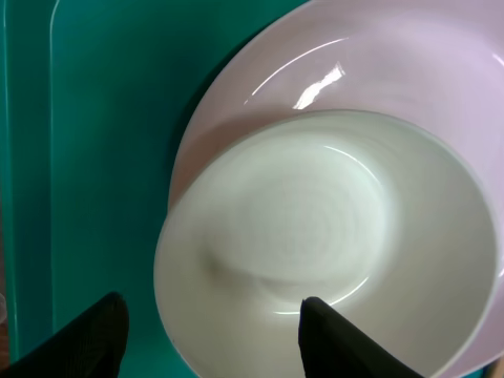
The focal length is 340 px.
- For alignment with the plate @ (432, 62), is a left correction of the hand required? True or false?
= false
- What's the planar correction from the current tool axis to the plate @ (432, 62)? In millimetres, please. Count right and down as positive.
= [92, -58]
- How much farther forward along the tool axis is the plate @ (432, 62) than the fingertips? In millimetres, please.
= 80
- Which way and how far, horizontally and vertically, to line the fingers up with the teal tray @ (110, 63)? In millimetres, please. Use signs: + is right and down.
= [-45, -56]
